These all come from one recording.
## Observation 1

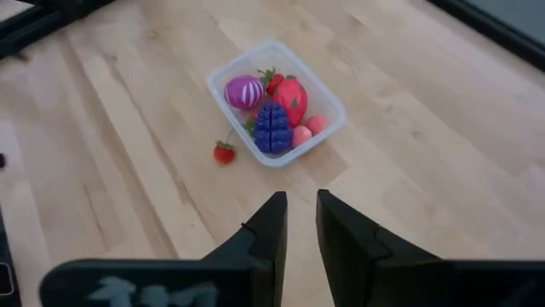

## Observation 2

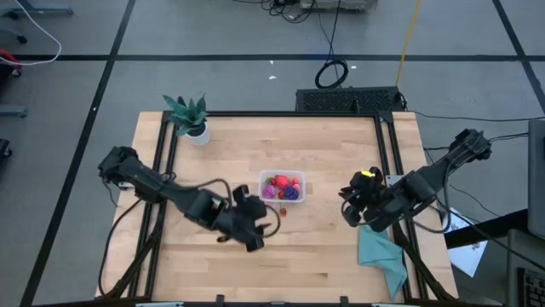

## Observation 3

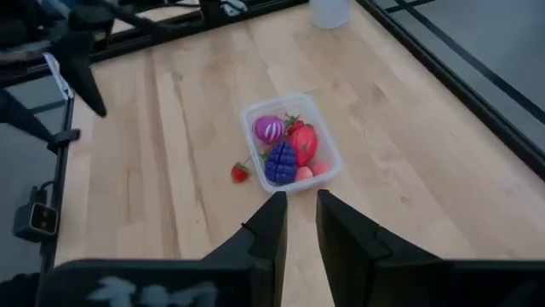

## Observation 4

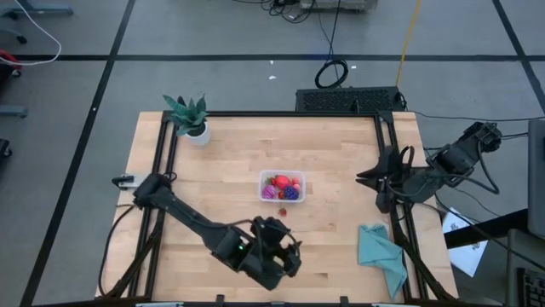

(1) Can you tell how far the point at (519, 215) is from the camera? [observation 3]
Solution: The depth of the point at (519, 215) is 0.376 m.
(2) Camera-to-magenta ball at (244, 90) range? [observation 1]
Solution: The estimated depth of the magenta ball at (244, 90) from the camera is 0.361 m.
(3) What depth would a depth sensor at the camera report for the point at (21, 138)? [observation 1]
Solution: Relative to the camera, the point at (21, 138) sits at a depth of 0.433 m.
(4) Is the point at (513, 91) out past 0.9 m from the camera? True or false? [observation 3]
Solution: true
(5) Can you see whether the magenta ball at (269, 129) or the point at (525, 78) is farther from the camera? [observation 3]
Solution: Ranking the magenta ball at (269, 129) and the point at (525, 78) by depth, the farther comes out as the point at (525, 78).
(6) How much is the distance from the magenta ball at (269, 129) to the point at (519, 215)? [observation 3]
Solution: The 3D distance between the magenta ball at (269, 129) and the point at (519, 215) comes to 0.376 m.
